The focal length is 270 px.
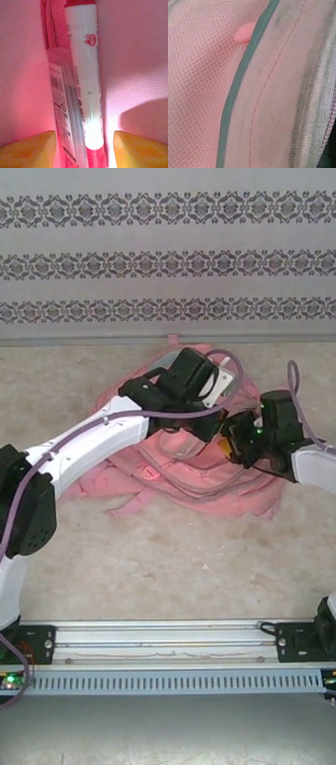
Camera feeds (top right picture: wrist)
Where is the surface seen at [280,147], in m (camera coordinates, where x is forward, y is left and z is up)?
(0.105, -0.011, -0.025)

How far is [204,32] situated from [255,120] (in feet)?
0.287

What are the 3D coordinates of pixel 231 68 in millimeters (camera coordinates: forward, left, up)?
(175, 12, 9)

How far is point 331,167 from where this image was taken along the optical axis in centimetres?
10.5

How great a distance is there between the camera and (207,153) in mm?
160

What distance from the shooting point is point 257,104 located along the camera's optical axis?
0.127 meters

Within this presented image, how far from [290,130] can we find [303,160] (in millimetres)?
16

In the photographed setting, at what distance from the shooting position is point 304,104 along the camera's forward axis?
0.333ft

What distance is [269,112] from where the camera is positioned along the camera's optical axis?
4.64 inches

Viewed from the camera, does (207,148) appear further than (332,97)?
Yes

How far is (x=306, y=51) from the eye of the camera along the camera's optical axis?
115 mm

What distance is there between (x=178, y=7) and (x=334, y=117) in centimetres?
14.6

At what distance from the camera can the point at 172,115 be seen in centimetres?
17.2

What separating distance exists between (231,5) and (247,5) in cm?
1.2

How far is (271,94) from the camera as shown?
12.2 centimetres

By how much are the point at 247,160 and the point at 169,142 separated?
0.066 metres

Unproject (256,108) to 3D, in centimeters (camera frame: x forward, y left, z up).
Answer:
(12.6, -0.2, -1.2)

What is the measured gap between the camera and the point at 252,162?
0.116m

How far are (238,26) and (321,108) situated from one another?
0.340 ft

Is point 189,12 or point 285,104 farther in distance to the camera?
point 189,12

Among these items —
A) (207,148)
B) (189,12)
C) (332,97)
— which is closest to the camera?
(332,97)

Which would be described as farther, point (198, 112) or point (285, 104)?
point (198, 112)

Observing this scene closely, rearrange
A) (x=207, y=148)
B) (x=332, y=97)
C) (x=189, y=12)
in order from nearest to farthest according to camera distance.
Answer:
(x=332, y=97), (x=207, y=148), (x=189, y=12)
